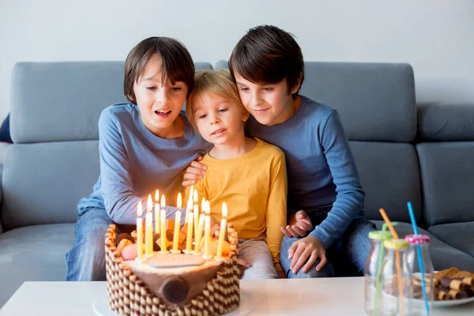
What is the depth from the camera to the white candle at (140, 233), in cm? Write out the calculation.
Opposite edges: (138, 201), (140, 258)
Real size parallel to the image plane ~ 11.6 cm
Apparent size = sqrt((140 - 138)**2 + (258 - 201)**2) = 57 px
Focal length ~ 590 px
Depth = focal length * real size / apparent size = 590 * 11.6 / 57 = 120.1 cm
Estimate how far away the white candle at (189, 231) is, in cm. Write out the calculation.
Opposite edges: (191, 210), (188, 252)
Real size parallel to the image plane ~ 8.9 cm
Apparent size = sqrt((191 - 188)**2 + (252 - 210)**2) = 42 px
Depth = focal length * real size / apparent size = 590 * 8.9 / 42 = 125.0 cm
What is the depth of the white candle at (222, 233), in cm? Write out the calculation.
Opposite edges: (225, 202), (219, 257)
Real size parallel to the image plane ~ 11.2 cm
Apparent size = sqrt((225 - 219)**2 + (257 - 202)**2) = 55 px
Depth = focal length * real size / apparent size = 590 * 11.2 / 55 = 120.1 cm
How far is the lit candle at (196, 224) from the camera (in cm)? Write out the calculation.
Opposite edges: (195, 202), (196, 241)
Real size parallel to the image plane ~ 8.5 cm
Apparent size = sqrt((196 - 195)**2 + (241 - 202)**2) = 39 px
Depth = focal length * real size / apparent size = 590 * 8.5 / 39 = 128.6 cm
